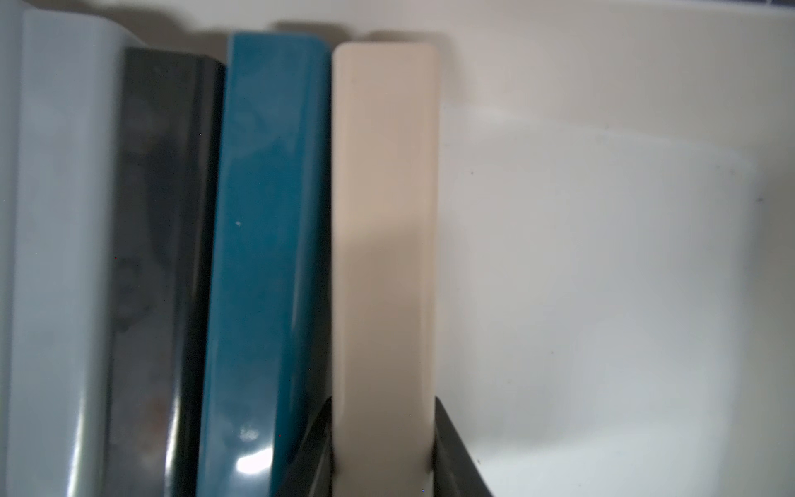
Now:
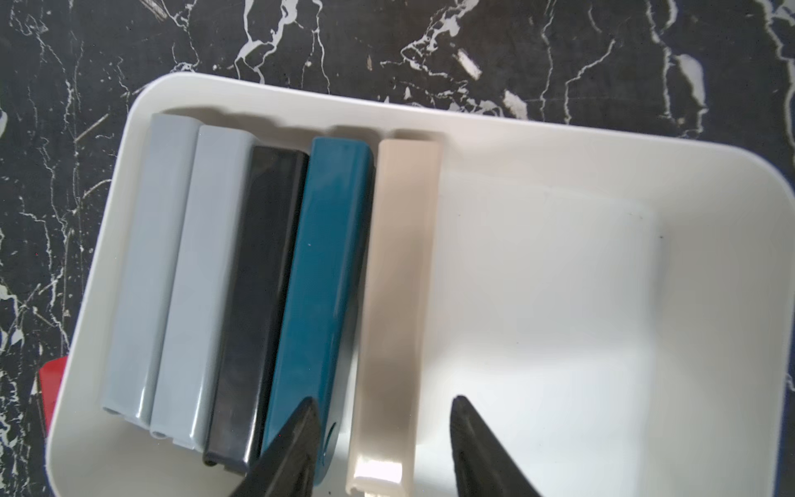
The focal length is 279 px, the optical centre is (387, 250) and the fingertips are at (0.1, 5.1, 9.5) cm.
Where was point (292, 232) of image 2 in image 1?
[209, 196]
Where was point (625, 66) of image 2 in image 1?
out of view
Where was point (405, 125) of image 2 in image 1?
[387, 23]
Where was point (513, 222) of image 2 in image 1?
[548, 186]
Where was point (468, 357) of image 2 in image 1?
[481, 372]
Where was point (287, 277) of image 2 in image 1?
[205, 277]
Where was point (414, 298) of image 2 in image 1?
[410, 312]
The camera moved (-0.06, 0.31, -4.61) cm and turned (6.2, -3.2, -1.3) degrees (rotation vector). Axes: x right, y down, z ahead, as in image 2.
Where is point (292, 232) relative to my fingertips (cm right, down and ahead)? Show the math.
In image 1: (209, 196)
Lens distortion: small
Without the rotation = (209, 196) rotated by (-6.2, 3.2, 1.3) degrees = (234, 224)
Disparity in x = 234 - 292 = -58 px
Pixels from centre = 234 - 387 = -153 px
Depth = (focal length * move right - pixels from centre * move ahead) / disparity = (279 * (-0.06) - (-153) * (-4.61)) / (-58) = (-16.74 - 705.33) / (-58) = -722.07 / (-58) = 12.4 cm
Right of the camera = (x - centre x) * depth / focal length = (292 - 387) * 12.4 / 279 = -4.2 cm
Down from the camera = (y - centre y) * depth / focal length = (232 - 250) * 12.4 / 279 = -0.8 cm
Offset = (right, down, depth) - fingertips = (-4.2, -0.8, 12.4) - (0.1, 5.1, 9.5) = (-4.3, -5.9, 2.9) cm
Between the fingers? no
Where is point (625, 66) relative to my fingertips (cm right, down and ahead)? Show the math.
In image 1: out of view, so can't triangulate
Depth ≈ 14.5 cm
Right of the camera ≈ 12.4 cm
Down from the camera ≈ -9.0 cm
Offset = (right, down, depth) - fingertips = (12.4, -9.0, 14.5) - (0.1, 5.1, 9.5) = (12.3, -14.1, 5.0) cm
Between the fingers? no
